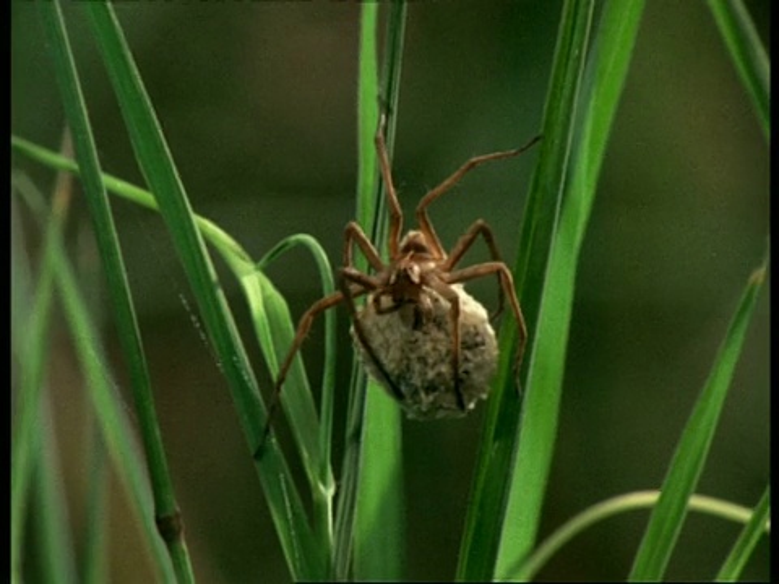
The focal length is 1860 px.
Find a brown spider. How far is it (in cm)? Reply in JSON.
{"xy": [419, 309], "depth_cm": 18.6}
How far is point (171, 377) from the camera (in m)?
0.214
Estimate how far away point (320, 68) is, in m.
0.226
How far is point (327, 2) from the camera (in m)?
0.202
